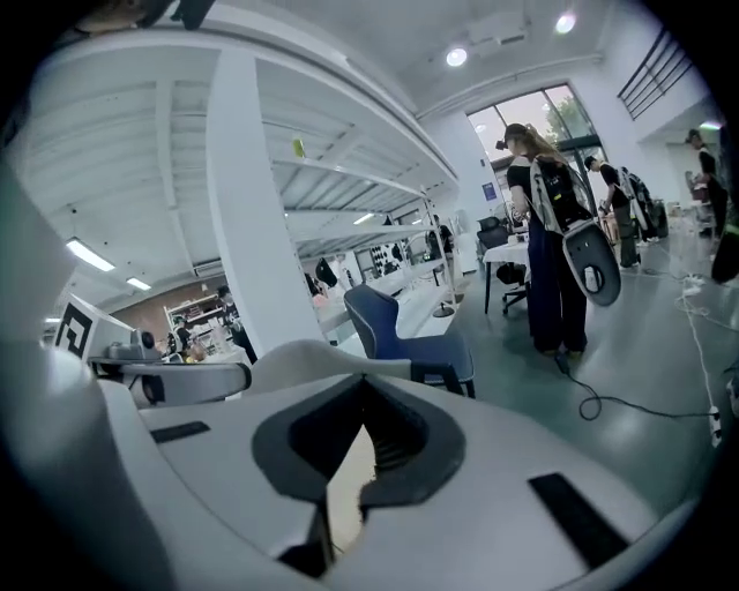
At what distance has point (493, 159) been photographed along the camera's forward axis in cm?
349.0

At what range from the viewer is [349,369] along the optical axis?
1.542 feet

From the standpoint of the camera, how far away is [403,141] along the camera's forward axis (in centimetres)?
188.1

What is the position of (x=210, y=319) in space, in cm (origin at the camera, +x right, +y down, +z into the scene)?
(-457.2, 84.2, 403.8)

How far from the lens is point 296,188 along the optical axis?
1044 millimetres

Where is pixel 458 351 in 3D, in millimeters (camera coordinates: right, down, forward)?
(436, 292, 751)

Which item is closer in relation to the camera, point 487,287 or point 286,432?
point 286,432

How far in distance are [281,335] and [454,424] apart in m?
0.571

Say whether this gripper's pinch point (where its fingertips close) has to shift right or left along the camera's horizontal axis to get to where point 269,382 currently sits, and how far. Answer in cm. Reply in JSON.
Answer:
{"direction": "left", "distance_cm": 24.2}

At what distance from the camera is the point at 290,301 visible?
563 mm

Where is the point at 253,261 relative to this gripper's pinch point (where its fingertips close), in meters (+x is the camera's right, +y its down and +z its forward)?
(-0.350, -0.144, 0.379)

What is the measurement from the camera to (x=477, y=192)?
3932 mm

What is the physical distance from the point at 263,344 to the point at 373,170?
11.423ft

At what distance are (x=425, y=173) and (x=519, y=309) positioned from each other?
139.24 inches

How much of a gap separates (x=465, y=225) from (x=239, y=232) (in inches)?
206.53

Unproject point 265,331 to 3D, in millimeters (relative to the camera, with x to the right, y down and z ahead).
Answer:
(-316, 128, 485)

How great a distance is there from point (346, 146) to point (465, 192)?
387.7cm

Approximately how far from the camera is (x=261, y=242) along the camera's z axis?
510 millimetres

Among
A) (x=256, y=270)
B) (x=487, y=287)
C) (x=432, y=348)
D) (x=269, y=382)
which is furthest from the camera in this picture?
(x=487, y=287)

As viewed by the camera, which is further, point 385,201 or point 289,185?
point 385,201

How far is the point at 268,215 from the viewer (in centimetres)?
53.3

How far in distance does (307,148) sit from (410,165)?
7.103 ft

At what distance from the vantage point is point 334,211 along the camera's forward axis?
1728mm

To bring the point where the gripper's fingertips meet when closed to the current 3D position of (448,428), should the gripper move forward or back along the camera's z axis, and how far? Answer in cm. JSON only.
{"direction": "back", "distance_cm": 5.2}

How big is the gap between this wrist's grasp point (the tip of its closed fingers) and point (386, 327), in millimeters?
804

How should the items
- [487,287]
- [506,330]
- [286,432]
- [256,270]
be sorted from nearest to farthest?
1. [286,432]
2. [256,270]
3. [506,330]
4. [487,287]

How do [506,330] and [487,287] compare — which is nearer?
[506,330]
